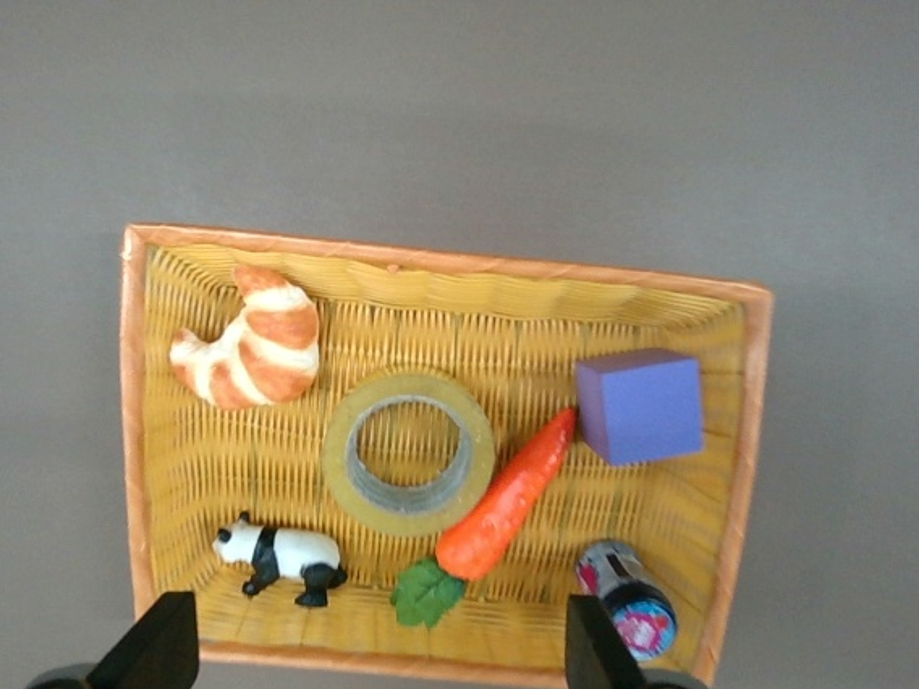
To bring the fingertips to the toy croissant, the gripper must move 89 millimeters to the left, 62 millimeters up and 234 millimeters forward.
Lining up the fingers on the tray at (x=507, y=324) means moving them 70 millimeters to the right and 87 millimeters up.
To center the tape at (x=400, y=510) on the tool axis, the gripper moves 4 millimeters to the left and 37 millimeters down.
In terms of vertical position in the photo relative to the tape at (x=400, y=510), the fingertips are further down.
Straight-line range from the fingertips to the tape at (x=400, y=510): 255 millimeters.
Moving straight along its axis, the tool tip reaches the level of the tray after 287 millimeters.
